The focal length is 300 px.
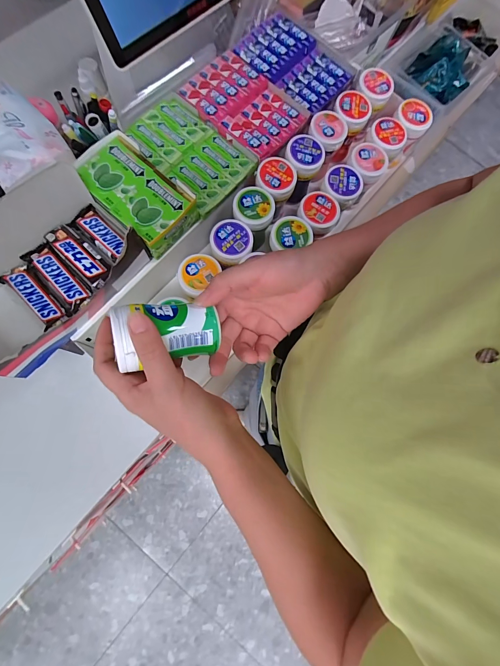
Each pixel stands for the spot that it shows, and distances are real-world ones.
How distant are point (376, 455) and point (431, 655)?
0.239ft

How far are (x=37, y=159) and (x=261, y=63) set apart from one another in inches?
13.06

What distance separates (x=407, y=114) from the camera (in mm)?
450

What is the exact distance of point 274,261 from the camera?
0.842ft

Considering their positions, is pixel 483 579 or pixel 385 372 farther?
pixel 385 372

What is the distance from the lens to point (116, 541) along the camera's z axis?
1.100 meters

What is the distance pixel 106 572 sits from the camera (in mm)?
1077

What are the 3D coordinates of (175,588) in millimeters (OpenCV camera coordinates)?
(-270, 922, 1078)

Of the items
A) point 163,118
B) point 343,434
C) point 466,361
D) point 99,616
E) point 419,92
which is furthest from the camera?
point 99,616

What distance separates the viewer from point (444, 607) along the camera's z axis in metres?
0.114

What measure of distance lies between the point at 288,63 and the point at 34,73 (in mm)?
471

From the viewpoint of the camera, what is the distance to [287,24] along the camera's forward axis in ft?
1.487

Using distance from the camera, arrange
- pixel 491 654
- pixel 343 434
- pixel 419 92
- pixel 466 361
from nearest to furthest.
pixel 491 654
pixel 466 361
pixel 343 434
pixel 419 92

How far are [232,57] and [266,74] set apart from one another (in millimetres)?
53

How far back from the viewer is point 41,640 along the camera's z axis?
1.040 m

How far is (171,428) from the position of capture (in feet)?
0.726

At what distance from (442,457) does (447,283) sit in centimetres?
9.6

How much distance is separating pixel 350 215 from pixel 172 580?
1.313m

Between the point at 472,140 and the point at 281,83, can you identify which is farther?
the point at 472,140

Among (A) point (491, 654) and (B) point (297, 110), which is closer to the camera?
(A) point (491, 654)

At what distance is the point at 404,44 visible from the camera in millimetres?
634

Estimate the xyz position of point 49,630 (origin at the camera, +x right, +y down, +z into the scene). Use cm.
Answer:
(-70.4, 104.6, 104.5)

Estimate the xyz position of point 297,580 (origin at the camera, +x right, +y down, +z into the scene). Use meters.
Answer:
(0.036, 0.189, 0.229)
